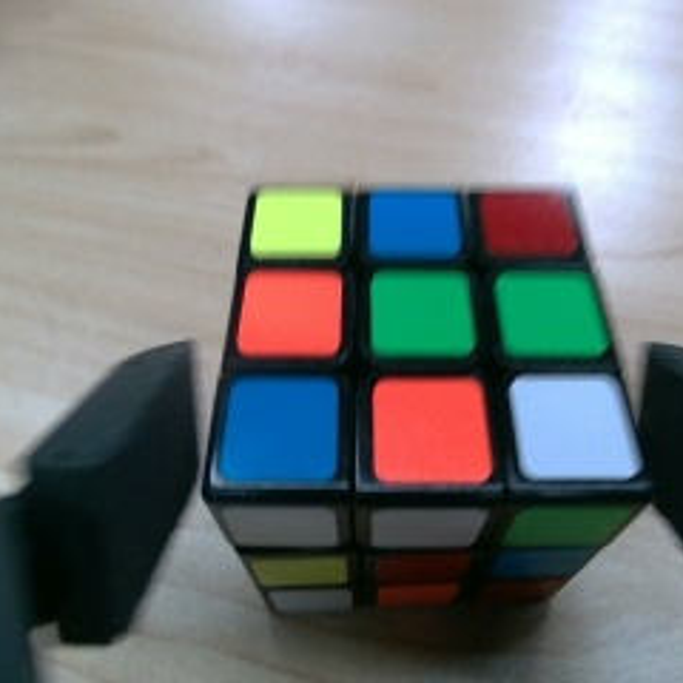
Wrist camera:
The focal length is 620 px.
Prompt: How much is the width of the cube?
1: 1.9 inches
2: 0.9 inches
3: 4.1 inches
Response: 1

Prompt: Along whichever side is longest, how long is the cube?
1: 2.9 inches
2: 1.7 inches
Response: 1

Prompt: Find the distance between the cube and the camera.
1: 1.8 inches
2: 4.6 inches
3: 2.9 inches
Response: 3

